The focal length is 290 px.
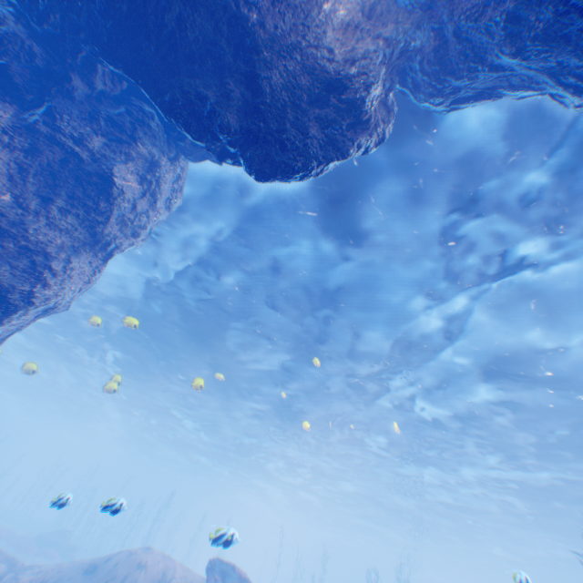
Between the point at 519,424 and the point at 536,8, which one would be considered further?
the point at 519,424

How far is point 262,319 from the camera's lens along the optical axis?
14781 millimetres

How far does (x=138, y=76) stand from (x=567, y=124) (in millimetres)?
9229

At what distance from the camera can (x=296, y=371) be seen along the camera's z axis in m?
17.5

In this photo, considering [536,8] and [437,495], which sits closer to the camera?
[536,8]

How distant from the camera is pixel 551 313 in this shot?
10047mm

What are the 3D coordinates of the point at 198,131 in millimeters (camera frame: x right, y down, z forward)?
(-1821, -3117, 5684)

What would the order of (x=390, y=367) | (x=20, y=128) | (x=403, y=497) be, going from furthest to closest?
(x=403, y=497)
(x=390, y=367)
(x=20, y=128)

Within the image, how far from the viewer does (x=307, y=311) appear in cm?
1345

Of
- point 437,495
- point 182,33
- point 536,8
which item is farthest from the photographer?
point 437,495

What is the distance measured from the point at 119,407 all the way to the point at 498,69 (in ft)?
138

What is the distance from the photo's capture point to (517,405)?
1405 centimetres

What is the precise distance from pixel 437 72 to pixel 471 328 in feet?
30.4

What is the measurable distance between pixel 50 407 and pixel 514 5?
6351cm

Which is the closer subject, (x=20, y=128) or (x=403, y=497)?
(x=20, y=128)

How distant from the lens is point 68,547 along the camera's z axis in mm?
26312

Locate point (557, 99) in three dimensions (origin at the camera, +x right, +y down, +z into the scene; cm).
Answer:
(493, -356, 541)

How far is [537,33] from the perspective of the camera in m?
4.16

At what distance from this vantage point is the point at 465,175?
7.82 m

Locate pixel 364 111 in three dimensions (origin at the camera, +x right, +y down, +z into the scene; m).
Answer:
(1.30, -3.19, 5.18)

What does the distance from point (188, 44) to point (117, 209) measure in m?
4.28

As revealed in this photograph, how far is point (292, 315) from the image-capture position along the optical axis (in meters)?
13.9

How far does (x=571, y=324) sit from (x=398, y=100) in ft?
31.8
